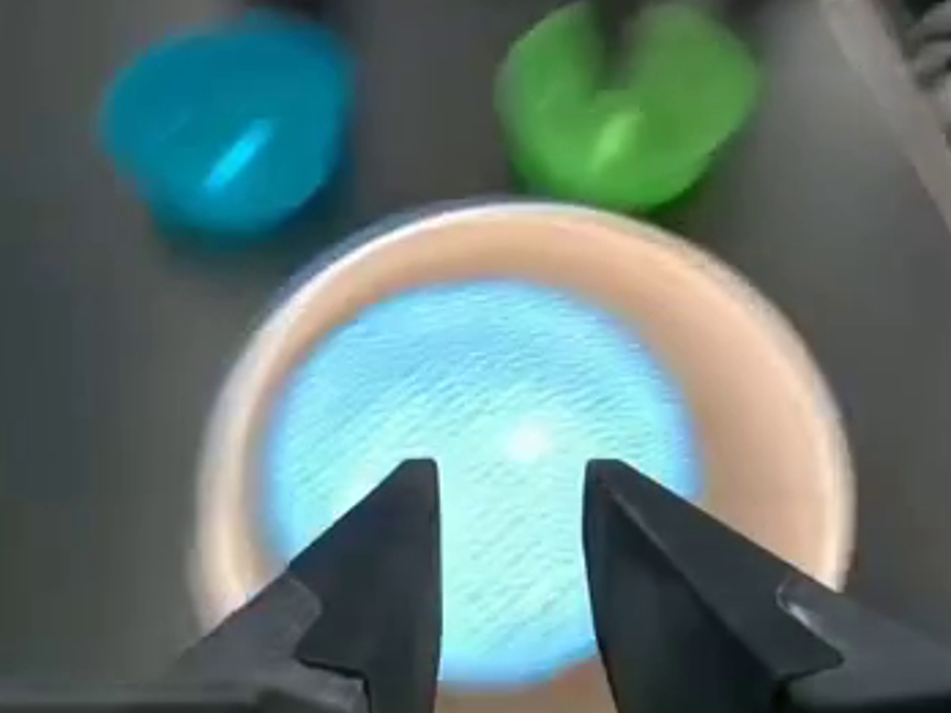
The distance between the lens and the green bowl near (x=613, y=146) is 416 millimeters.
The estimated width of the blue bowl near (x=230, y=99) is 113 millimeters.
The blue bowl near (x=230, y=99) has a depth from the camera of 457 millimeters.
